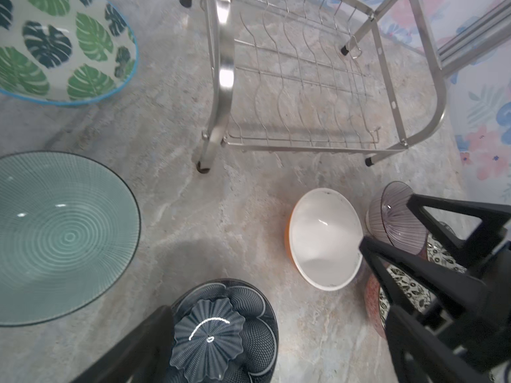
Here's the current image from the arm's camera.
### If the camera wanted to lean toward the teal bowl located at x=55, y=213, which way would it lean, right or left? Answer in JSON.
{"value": "left"}

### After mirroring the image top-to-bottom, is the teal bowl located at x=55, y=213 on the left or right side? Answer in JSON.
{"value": "left"}

